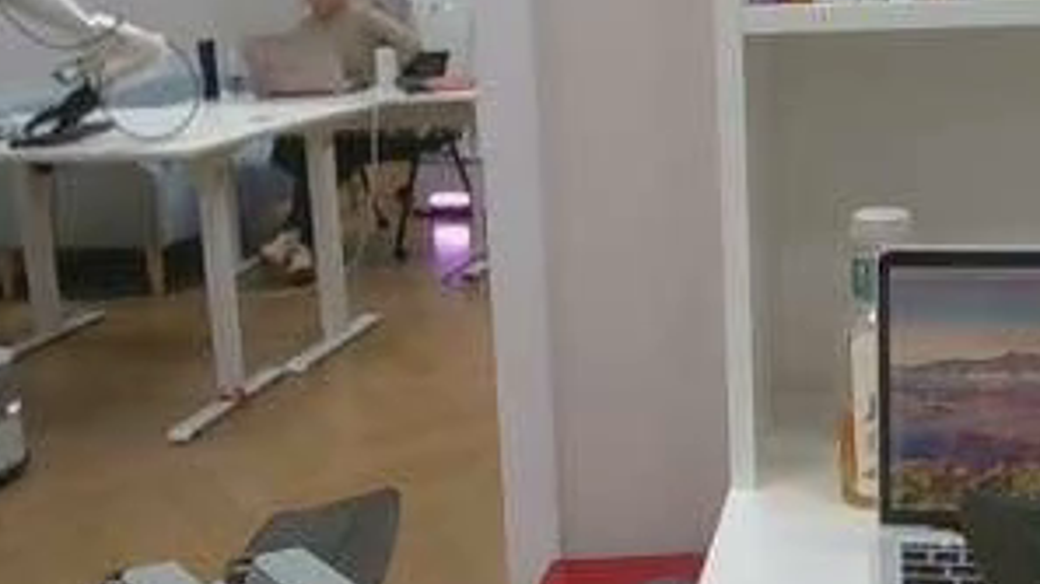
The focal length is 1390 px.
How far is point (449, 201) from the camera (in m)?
5.655
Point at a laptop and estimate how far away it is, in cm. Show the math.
Position in the image: (285, 64)
Endpoints: (246, 64), (341, 64)
Size in the image = 341 - 246 = 95 px
Real size ~ 34.4 cm
Depth = focal length * real size / size in the image = 1390 * 34.4 / 95 = 503.3 cm
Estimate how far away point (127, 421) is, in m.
3.517
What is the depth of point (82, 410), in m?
3.628
